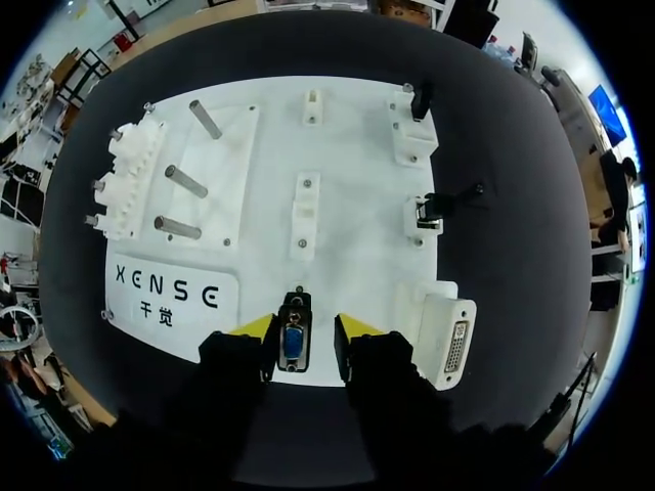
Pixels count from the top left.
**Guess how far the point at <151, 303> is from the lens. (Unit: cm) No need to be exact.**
13 centimetres or so.

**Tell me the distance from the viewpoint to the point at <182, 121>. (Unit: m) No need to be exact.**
Around 0.16 metres.

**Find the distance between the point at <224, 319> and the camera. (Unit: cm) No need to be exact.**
I'd say 13 centimetres.

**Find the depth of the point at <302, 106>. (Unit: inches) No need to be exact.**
I'd estimate 6 inches.

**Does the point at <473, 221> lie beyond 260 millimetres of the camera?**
No.

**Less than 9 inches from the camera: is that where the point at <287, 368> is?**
Yes.

